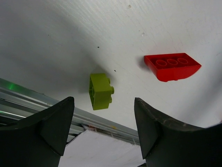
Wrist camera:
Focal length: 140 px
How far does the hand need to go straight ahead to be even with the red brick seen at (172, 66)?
About 3.9 cm
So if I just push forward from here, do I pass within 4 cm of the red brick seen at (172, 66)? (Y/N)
N
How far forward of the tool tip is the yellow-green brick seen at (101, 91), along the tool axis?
About 0.7 cm
